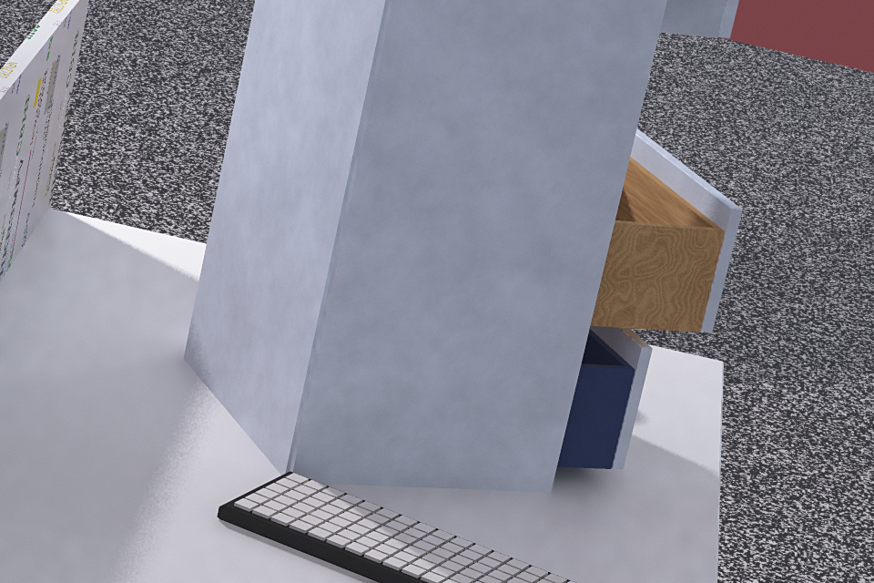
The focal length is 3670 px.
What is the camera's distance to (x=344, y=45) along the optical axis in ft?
10.875

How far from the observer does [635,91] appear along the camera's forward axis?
3364 mm

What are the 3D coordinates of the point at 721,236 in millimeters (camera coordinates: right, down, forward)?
(271, -52, 3490)

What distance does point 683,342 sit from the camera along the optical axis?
6114 millimetres

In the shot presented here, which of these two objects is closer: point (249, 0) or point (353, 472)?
point (353, 472)

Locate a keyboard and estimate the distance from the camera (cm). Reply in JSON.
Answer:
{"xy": [370, 536], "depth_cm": 324.7}

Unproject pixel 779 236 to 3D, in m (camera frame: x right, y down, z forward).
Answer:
(0.639, -0.103, 6.833)

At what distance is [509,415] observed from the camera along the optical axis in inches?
135.51

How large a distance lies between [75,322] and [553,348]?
52.3 centimetres

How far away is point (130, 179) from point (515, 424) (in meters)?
2.954

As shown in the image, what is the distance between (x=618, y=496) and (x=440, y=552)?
1.061 ft

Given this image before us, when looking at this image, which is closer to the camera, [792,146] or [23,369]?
[23,369]

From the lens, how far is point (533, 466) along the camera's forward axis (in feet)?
11.397

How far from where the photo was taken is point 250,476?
3369mm

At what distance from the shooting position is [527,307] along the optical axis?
3405mm

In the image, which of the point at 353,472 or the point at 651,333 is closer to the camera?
the point at 353,472

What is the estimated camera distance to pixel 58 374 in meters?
3.513

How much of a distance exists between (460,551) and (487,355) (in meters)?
0.227
